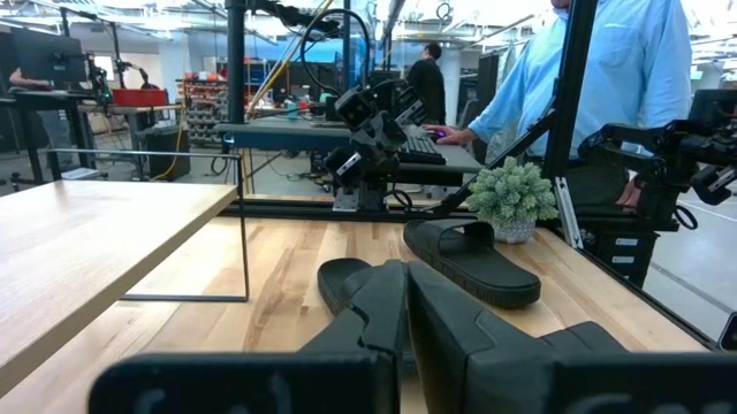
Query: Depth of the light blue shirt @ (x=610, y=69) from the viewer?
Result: 0.933 meters.
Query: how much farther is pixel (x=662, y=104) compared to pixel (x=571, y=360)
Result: 0.873 meters.
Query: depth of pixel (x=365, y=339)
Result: 0.061 meters.
